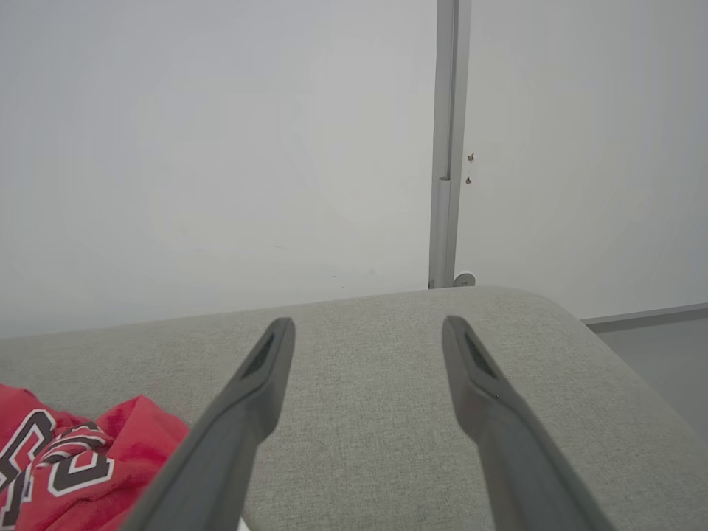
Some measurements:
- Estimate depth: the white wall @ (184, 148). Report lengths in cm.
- About 51.1 centimetres.
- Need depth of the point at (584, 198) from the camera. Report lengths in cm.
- About 71.6 centimetres.
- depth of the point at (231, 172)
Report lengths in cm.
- About 53.5 centimetres.
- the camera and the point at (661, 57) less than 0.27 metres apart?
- No.
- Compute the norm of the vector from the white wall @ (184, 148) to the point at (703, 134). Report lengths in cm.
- About 95.8 centimetres.
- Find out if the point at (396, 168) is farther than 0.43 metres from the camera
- Yes.
